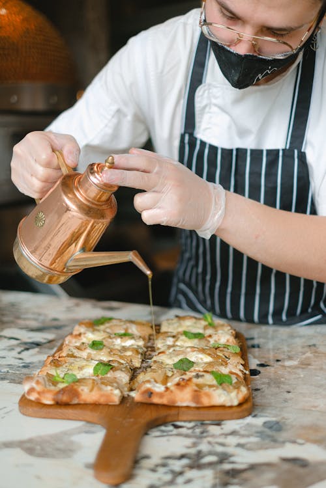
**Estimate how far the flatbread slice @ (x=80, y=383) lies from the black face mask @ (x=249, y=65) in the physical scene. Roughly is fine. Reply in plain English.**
In the real scene, the black face mask @ (x=249, y=65) and the flatbread slice @ (x=80, y=383) are separated by 0.5 m, point to point.

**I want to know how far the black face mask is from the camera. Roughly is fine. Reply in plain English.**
From where the picture was taken, the black face mask is about 1.3 m away.

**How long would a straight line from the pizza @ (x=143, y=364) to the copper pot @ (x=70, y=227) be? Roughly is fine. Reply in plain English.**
The segment joining the pizza @ (x=143, y=364) and the copper pot @ (x=70, y=227) has a length of 0.2 m.

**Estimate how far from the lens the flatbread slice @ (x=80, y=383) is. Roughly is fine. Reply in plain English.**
The image puts the flatbread slice @ (x=80, y=383) at a depth of 1.1 m.

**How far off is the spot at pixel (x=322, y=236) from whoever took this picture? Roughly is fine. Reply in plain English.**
The image puts the spot at pixel (x=322, y=236) at a depth of 1.3 m.

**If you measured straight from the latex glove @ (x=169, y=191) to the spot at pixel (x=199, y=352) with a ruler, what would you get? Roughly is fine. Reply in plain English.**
The 3D distance between the latex glove @ (x=169, y=191) and the spot at pixel (x=199, y=352) comes to 0.2 m.

